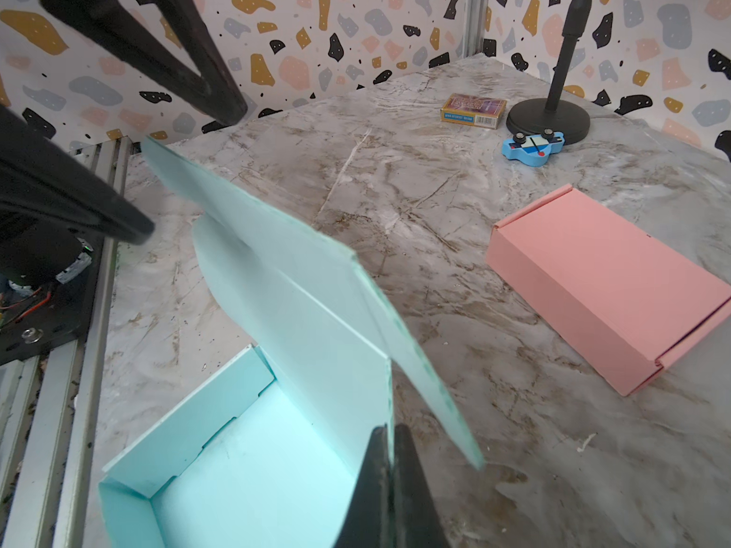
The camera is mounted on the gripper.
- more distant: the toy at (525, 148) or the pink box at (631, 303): The toy.
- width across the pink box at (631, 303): 11.0 centimetres.
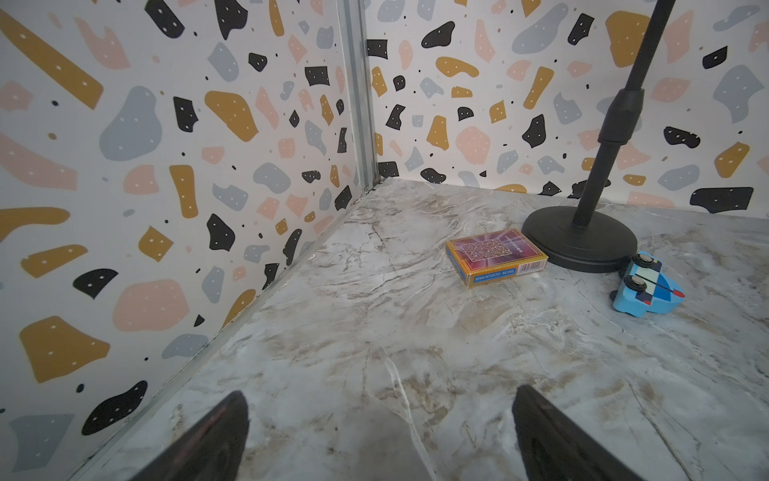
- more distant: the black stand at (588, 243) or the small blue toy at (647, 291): The black stand.
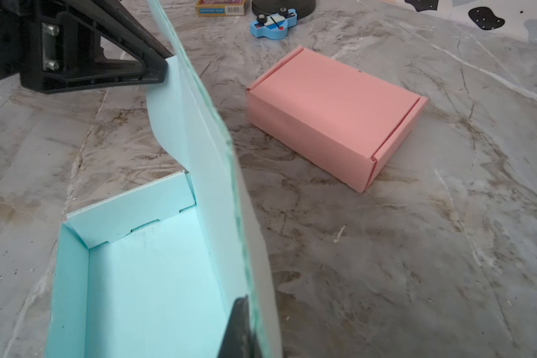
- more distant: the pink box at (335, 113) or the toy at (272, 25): The toy.
